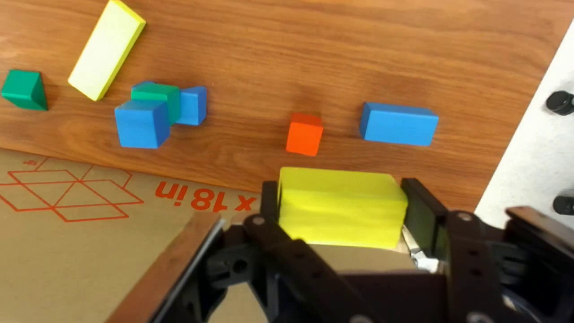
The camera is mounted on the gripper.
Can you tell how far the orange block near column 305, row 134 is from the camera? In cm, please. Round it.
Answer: Roughly 30 cm.
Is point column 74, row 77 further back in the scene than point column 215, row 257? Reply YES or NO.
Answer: YES
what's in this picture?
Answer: A black gripper holds a yellow block over a wood-look surface with several coloured blocks and a piece of printed cardboard.
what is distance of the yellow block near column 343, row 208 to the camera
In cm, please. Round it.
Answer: I'd estimate 15 cm.
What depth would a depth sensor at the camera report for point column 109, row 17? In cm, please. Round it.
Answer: Around 28 cm.
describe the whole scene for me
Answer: Coloured blocks are scattered on a brown wood-grain surface, with a small cluster of blue and green ones toward the left. A dark gripper at the bottom has a yellow block between its fingers. Brown cardboard with red printing is at the lower left, and a white surface with black knob-like parts is at the right edge.
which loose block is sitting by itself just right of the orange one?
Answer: a blue rectangular block
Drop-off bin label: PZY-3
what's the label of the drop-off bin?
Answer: PZY-3
